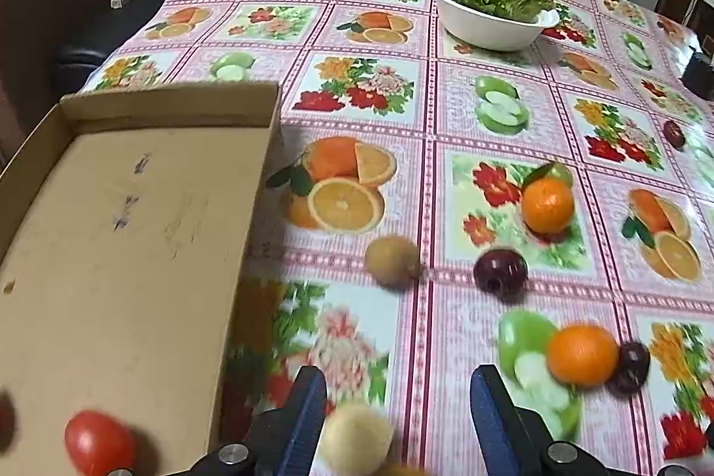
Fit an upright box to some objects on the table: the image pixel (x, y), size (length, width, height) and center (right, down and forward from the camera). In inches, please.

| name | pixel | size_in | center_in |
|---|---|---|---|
| orange fruit | [583, 355] | [1.4, 1.0, 1.2] | [4.1, 2.3, 6.6] |
| dark red fruit | [503, 273] | [1.1, 0.8, 0.8] | [2.9, 0.8, 8.0] |
| orange fruit | [547, 203] | [1.1, 1.1, 1.1] | [4.4, -0.7, 9.0] |

